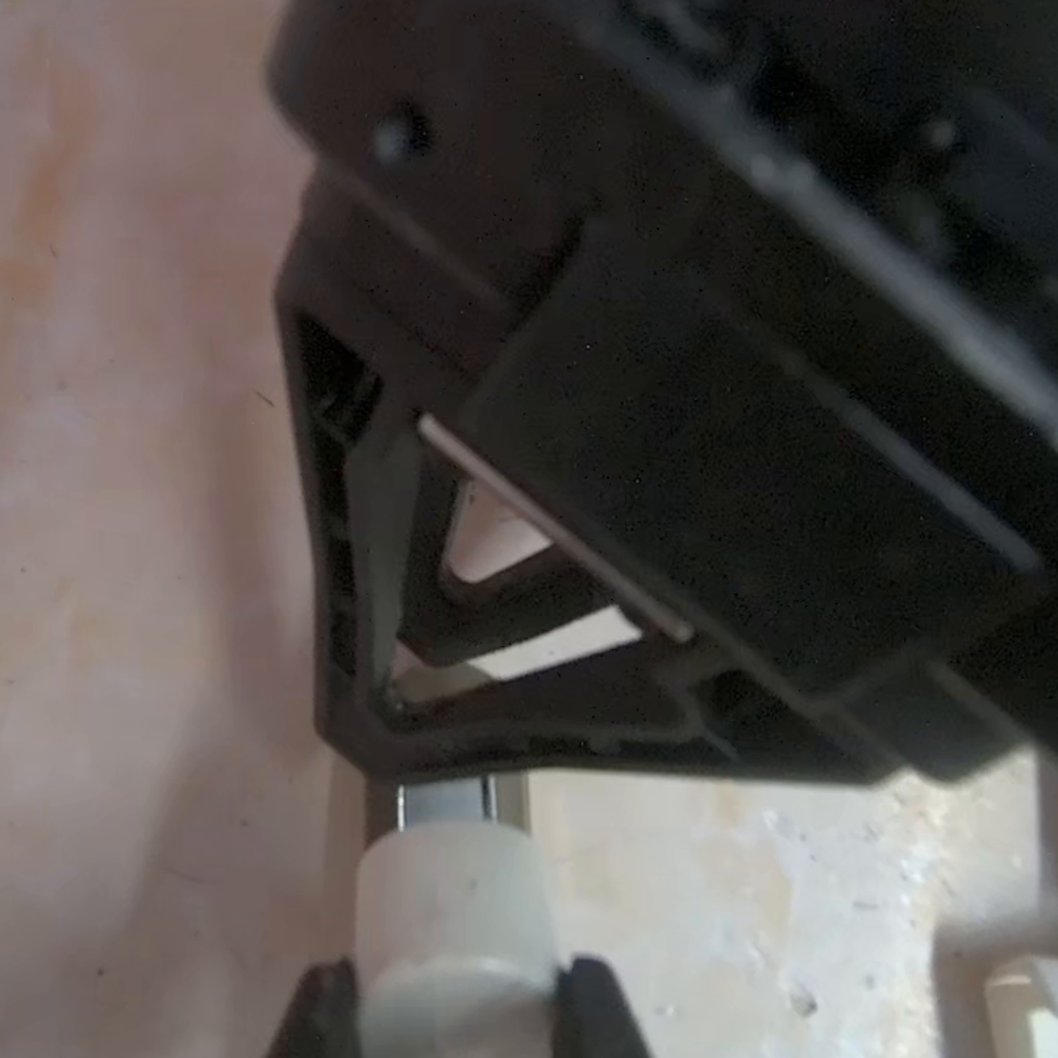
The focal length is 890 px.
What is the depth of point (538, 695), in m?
0.104
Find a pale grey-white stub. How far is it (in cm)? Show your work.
Position in the image: (450, 1045)
Endpoints: (356, 983), (557, 975)
Size in the image = sqrt((557 - 356)^2 + (983 - 975)^2) = 201 px
Physical size ≈ 2.0 cm
Depth = focal length * physical size / size in the image = 890 * 2.0 / 201 = 8.9 cm
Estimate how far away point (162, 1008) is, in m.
0.148
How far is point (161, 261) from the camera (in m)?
0.178
